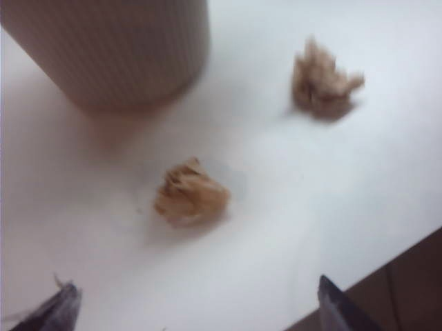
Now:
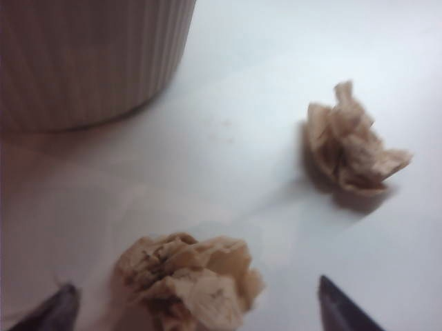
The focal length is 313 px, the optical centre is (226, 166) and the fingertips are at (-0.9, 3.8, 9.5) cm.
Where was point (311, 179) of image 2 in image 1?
[297, 106]
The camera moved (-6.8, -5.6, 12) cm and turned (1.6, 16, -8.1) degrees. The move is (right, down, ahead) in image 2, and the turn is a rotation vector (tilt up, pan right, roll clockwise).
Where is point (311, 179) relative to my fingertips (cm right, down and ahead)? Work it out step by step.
In image 1: (297, 106)
Lens distortion: small
Without the rotation = (297, 106) rotated by (-1.6, -16, 8.1) degrees = (215, 121)
Parallax in x = 215 − 311 = -96 px
Pixels from centre = 215 − 226 = -11 px
Depth = (focal length × move right − pixels from centre × move ahead) ÷ parallax = (313 × (-6.8) − (-11) × 12) ÷ (-96) = (-2128.4 − (-132)) ÷ (-96) = -1996.4 ÷ (-96) = 20.8 cm
Right of the camera = (x − centre x) × depth ÷ focal length = (311 − 226) × 20.8 ÷ 313 = 5.6 cm
Down from the camera = (y − centre y) × depth ÷ focal length = (179 − 166) × 20.8 ÷ 313 = 0.9 cm
Offset = (right, down, depth) − fingertips = (5.6, 0.9, 20.8) − (-0.9, 3.8, 9.5) = (6.5, -2.9, 11.3) cm
Is that point where the fingertips would close? no
